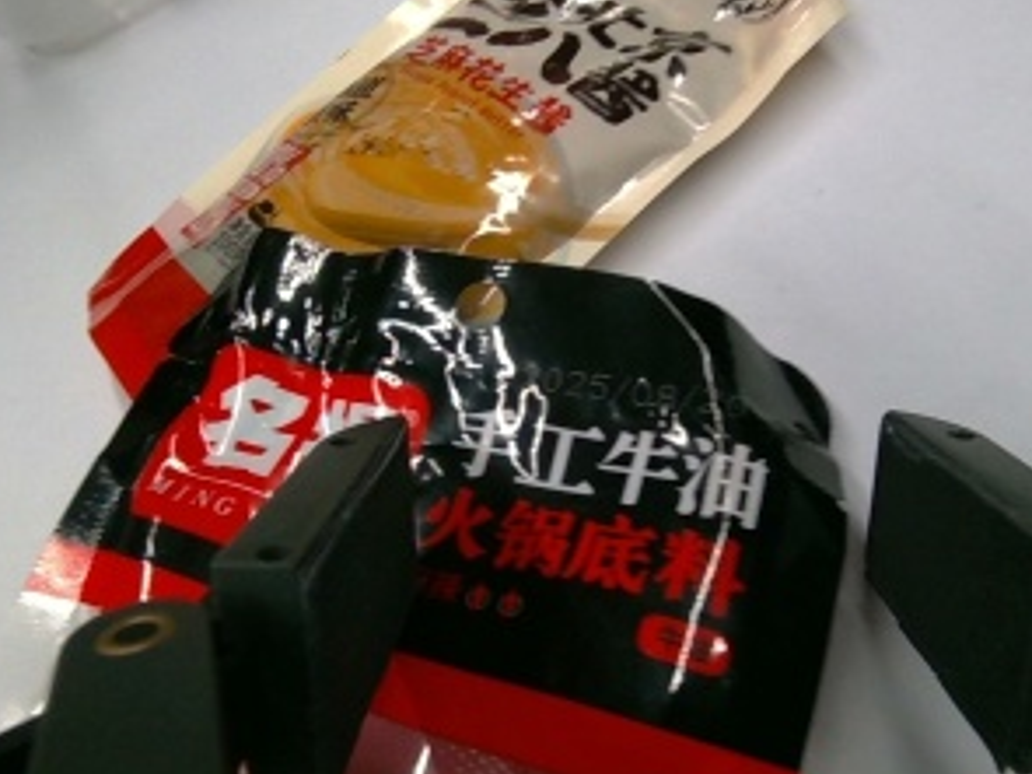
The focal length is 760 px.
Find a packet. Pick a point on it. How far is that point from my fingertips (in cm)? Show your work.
Where the fingertips would meet: at (639, 457), depth ≈ 11.2 cm
Packet: at (516, 110), depth ≈ 14.4 cm
Ahead = object depth - fingertip depth = 14.4 - 11.2 = 3.2 cm
Right of the fingertips ≈ -2.1 cm
Down from the fingertips ≈ -6.4 cm
Distance = sqrt(ahead^2 + right^2 + down^2) = sqrt(3.2^2 + (-2.1)^2 + (-6.4)^2) = 7.5 cm
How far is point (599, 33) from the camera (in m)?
0.16
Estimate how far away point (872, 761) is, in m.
0.10
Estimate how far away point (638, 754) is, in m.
0.09
